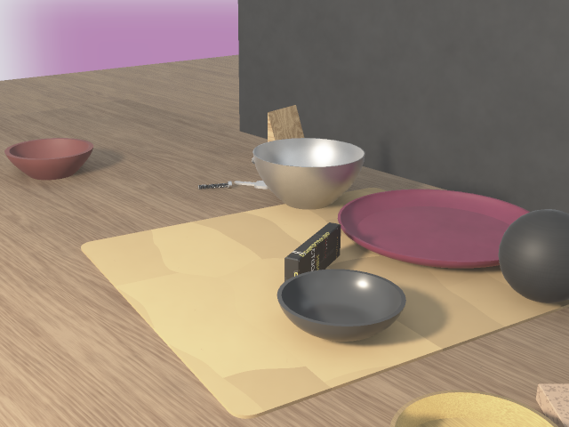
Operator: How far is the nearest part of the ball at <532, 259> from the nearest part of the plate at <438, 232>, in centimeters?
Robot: 1.0 centimeters.
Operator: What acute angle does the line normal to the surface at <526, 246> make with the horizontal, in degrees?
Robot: 27 degrees.
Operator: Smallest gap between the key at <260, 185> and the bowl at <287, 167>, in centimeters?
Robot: 2.7 centimeters.
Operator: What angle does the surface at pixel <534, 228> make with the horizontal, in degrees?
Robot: 38 degrees.
